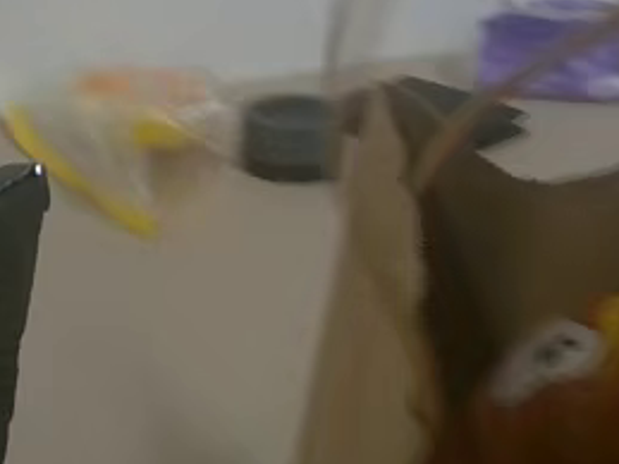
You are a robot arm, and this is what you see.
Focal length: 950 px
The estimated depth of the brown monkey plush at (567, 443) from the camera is 18.7 cm.
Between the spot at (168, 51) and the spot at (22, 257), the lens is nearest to the spot at (22, 257).
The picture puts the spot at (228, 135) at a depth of 55.1 cm.
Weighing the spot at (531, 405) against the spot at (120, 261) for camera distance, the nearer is the spot at (531, 405).
